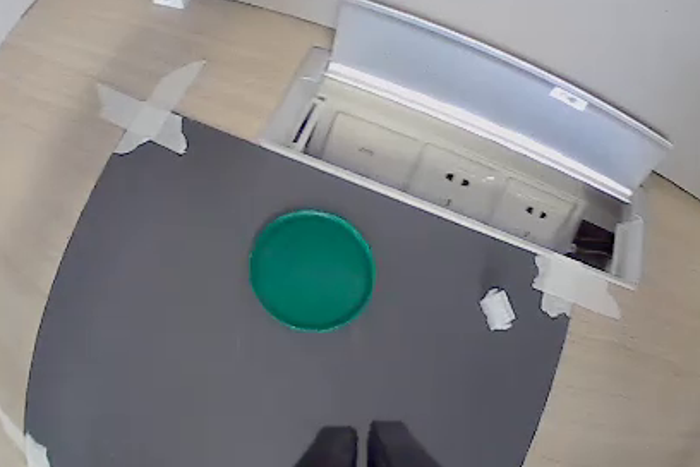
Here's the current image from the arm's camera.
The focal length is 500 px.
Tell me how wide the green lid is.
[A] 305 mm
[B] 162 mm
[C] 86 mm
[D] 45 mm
C
